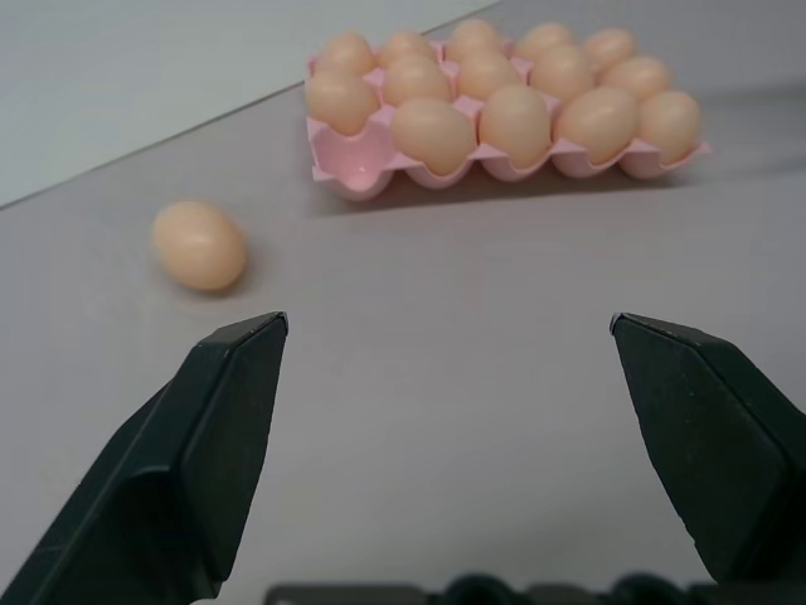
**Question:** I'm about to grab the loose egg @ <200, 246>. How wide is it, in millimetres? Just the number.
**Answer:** 45

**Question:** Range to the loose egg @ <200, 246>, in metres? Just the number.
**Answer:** 0.211

